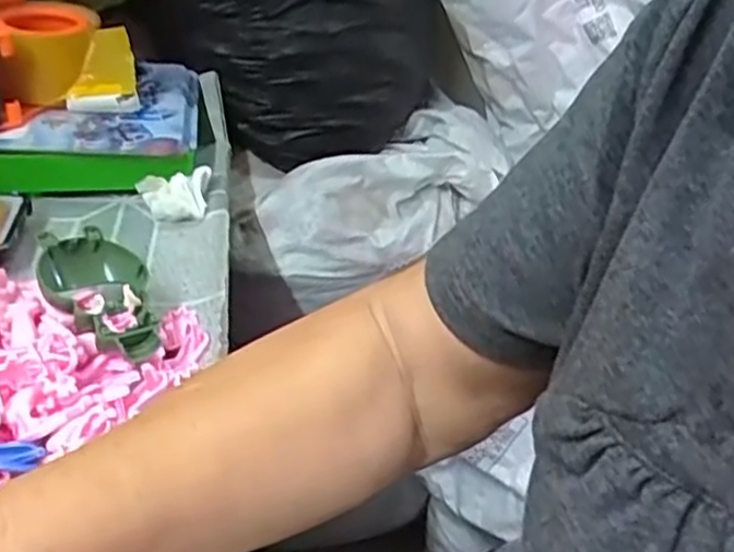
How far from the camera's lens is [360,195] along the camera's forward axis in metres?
0.730

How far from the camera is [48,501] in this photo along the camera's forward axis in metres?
0.242

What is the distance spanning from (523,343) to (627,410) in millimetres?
70

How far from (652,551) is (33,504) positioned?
0.621ft

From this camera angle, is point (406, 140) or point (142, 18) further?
point (406, 140)

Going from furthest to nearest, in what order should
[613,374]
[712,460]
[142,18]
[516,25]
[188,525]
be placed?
[516,25] > [142,18] > [188,525] > [613,374] > [712,460]

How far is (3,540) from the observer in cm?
22.6

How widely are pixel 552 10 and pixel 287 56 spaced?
0.306 m

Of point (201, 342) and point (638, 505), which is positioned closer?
point (638, 505)

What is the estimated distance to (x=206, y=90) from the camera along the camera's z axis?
2.261 feet

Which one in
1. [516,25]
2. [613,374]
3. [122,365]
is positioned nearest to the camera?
[613,374]

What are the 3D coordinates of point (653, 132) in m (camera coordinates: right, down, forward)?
(0.094, -0.047, 0.249)

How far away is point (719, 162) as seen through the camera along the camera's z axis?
232 millimetres

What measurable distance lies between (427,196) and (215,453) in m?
0.506

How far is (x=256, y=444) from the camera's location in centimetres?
28.9

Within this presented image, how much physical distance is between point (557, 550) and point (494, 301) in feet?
0.310

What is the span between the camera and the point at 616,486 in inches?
9.36

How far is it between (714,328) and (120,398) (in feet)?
0.946

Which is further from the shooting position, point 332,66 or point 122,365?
point 332,66

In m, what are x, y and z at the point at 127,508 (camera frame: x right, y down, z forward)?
(-0.078, 0.076, 0.252)

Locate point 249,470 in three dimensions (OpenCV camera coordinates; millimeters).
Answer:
(-44, 72, 286)

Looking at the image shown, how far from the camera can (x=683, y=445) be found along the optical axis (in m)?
0.230

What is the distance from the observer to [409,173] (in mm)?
741
